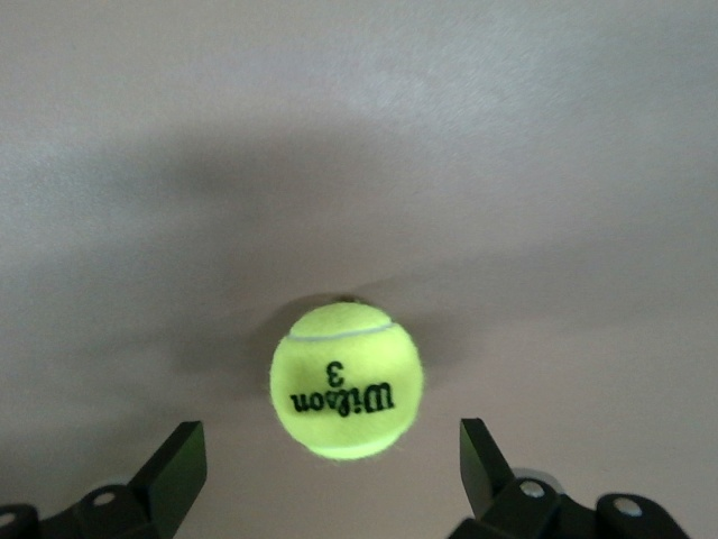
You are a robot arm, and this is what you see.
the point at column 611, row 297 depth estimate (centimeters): 22.5
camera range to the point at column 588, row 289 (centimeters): 22.3
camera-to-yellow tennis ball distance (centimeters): 17.1
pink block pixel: can't see any pink block
